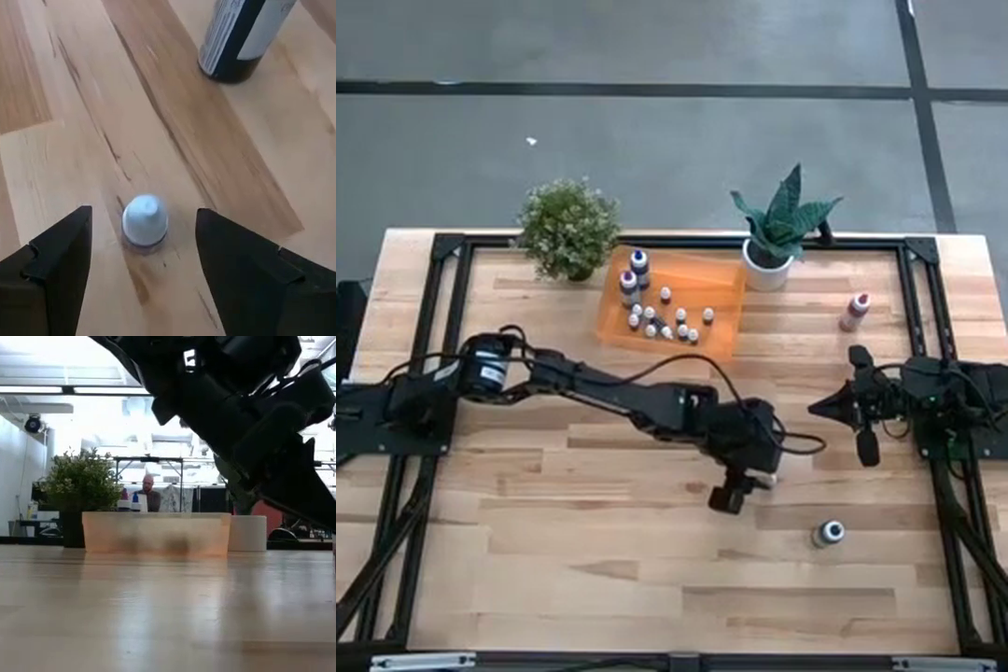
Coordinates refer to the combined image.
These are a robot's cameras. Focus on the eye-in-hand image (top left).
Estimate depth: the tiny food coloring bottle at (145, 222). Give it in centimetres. 9.8 centimetres.
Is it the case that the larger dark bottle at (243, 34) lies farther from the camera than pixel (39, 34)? No.
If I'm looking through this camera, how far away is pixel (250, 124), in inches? 6.8 inches.
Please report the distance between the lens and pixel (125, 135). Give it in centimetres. 16.0 centimetres.
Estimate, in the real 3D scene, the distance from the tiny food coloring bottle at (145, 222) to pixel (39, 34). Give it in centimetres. 15.2 centimetres.
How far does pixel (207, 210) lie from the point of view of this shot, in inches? 4.2 inches.
